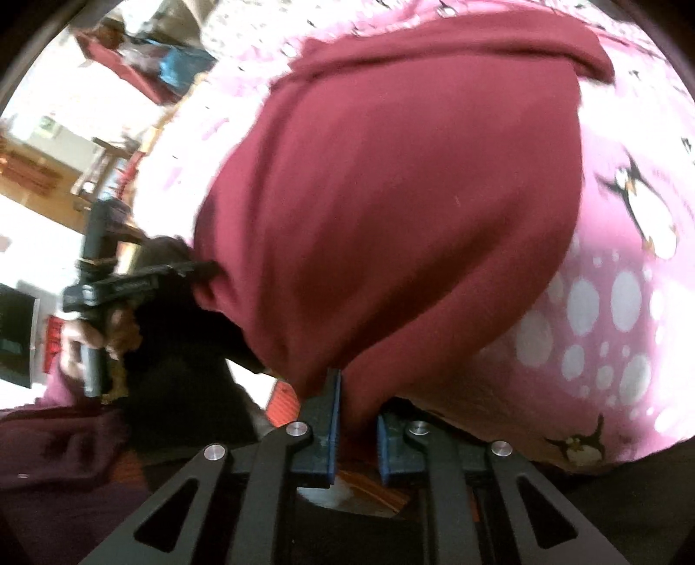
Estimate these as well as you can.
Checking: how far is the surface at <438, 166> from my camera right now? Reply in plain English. It's about 4.5 inches away.
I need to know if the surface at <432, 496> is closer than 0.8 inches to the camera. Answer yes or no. no
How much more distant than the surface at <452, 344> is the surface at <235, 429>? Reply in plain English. Roughly 6.8 inches.
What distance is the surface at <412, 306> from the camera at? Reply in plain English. I'd estimate 5.3 inches.
